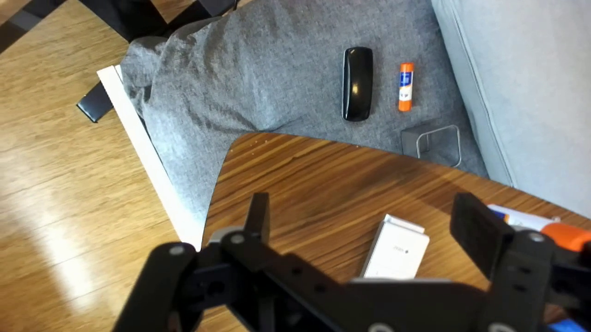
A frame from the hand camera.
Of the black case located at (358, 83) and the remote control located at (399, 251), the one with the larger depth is the black case.
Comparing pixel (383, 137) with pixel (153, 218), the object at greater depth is pixel (153, 218).
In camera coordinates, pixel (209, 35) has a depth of 78.8 cm.
